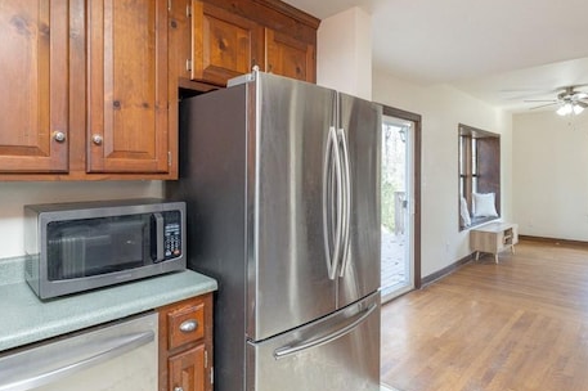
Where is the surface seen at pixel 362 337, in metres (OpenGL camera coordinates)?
(0.38, -0.77, -2.01)

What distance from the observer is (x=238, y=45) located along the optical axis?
1.97 meters

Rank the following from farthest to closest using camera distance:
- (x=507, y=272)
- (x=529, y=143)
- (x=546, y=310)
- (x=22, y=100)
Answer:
(x=529, y=143) → (x=507, y=272) → (x=546, y=310) → (x=22, y=100)

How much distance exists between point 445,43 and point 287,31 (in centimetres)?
141

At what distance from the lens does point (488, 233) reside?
207 inches

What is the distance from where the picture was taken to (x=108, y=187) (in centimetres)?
194

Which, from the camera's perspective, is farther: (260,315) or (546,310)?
(546,310)

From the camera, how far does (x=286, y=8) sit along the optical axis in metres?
2.18

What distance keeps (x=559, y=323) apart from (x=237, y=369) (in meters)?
3.10

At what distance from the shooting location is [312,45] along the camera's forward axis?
2.38 meters

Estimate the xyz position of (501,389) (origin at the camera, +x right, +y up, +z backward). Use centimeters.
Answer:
(133, -123, -231)

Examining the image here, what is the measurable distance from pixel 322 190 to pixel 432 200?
3235 mm

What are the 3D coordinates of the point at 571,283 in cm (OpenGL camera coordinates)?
(342, -108, -424)

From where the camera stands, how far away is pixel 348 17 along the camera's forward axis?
224 cm

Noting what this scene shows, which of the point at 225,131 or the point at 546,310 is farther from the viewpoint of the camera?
the point at 546,310

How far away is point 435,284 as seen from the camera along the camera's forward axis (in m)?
4.41

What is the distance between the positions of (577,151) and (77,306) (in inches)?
306

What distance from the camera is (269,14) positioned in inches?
83.9

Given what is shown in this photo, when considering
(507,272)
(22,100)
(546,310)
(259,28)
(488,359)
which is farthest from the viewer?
(507,272)

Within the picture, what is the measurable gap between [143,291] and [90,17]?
3.73ft

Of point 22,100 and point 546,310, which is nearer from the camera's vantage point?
point 22,100

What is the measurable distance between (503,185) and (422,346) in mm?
4797

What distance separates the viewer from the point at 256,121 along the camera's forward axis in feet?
4.88
